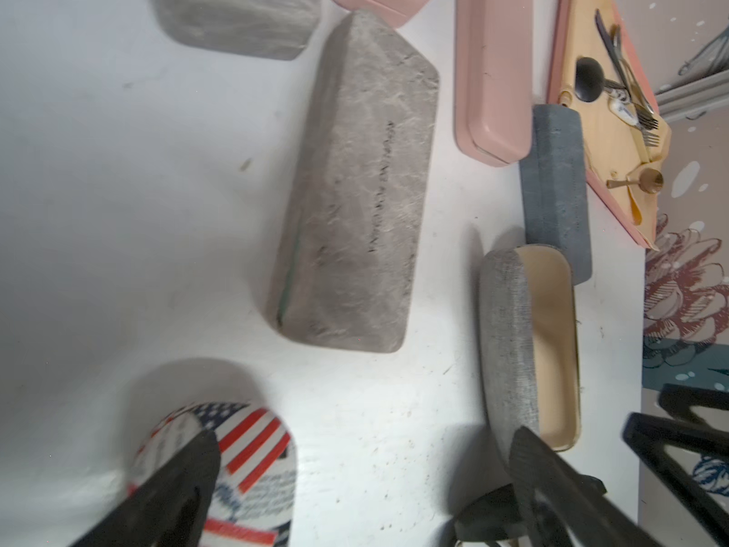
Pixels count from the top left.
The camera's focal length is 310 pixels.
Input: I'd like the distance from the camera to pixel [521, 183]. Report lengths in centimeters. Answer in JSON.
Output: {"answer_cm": 30.0}
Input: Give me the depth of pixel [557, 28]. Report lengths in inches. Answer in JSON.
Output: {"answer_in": 14.0}
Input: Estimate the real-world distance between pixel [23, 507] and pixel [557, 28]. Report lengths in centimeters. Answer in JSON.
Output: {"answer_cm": 54.5}
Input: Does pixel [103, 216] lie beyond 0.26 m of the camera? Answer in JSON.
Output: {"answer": false}
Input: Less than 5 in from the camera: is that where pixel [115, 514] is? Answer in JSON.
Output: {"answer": true}
